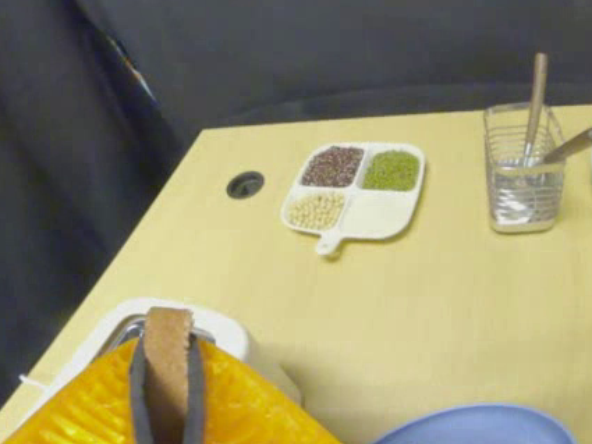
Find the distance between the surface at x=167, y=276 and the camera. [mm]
522
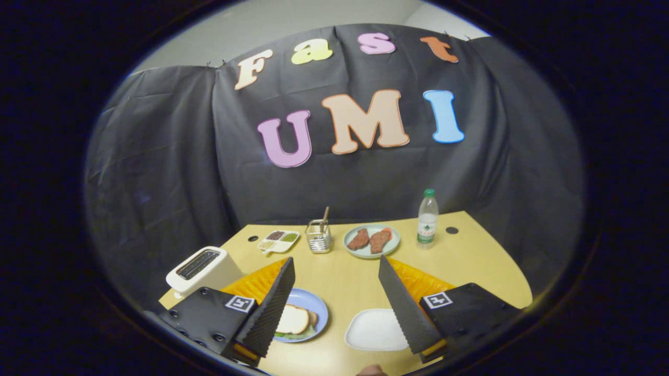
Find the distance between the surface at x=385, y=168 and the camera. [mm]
726
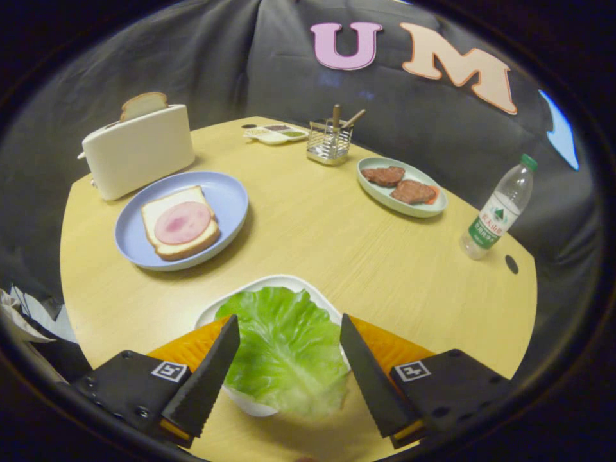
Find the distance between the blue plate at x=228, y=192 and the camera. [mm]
315
